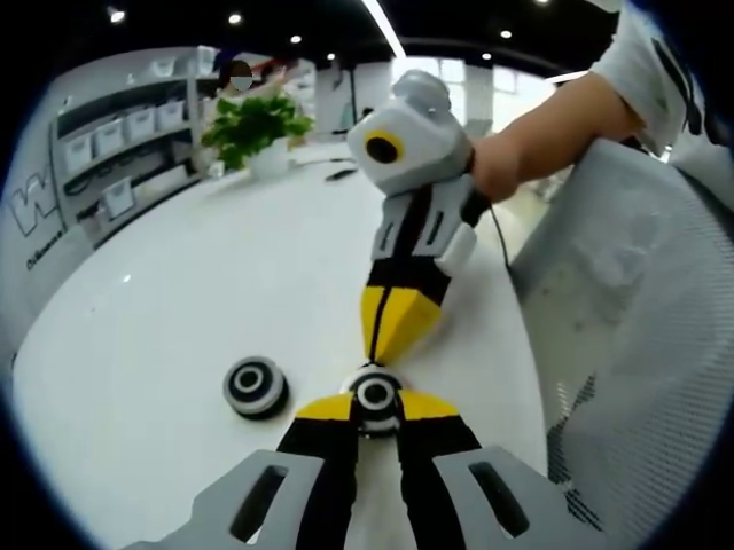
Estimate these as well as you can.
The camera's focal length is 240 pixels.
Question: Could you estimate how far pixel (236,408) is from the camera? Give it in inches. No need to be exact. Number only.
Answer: 4

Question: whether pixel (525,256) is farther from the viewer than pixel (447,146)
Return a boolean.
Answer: True

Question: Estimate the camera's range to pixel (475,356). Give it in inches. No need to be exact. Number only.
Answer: 6

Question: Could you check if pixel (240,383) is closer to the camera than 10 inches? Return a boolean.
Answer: True

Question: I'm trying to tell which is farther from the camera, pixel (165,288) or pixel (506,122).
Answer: pixel (506,122)

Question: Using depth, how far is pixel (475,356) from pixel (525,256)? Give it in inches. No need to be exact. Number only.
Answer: 6

